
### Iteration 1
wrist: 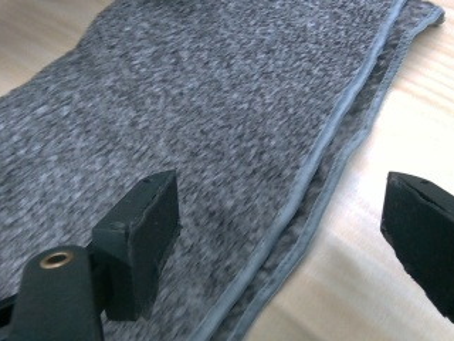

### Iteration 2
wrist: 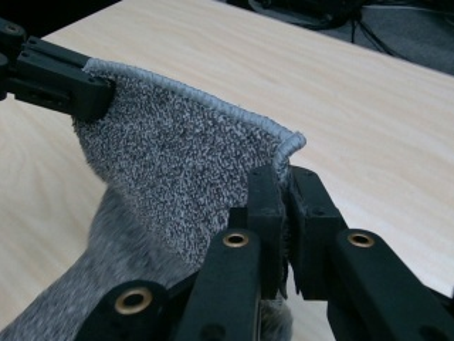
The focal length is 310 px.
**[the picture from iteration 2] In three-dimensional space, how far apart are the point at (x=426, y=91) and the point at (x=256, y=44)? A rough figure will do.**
I get 207 millimeters.

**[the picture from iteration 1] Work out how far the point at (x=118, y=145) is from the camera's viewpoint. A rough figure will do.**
Approximately 140 millimeters.

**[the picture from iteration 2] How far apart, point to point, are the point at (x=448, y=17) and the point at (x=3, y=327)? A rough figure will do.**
Around 2096 millimeters.

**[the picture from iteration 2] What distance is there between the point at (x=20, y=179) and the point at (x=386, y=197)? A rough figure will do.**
319 millimeters

